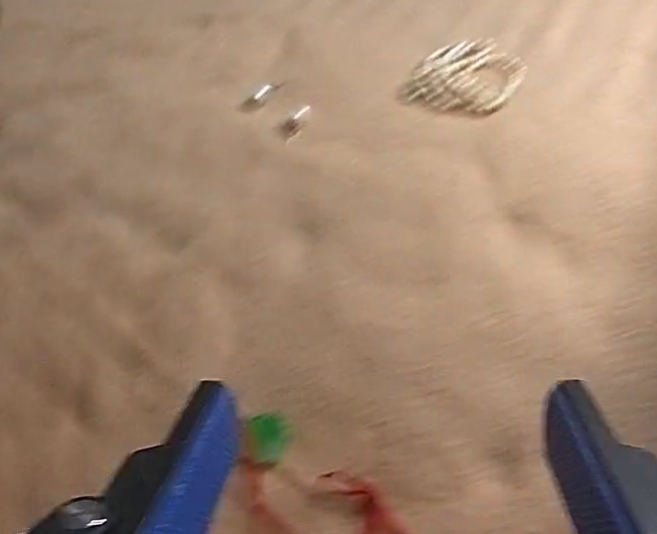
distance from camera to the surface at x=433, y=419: 19.2 cm
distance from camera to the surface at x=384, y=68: 28.5 cm
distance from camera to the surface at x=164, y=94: 30.2 cm
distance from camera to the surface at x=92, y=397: 21.9 cm
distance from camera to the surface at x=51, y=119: 31.1 cm
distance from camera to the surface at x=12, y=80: 34.0 cm
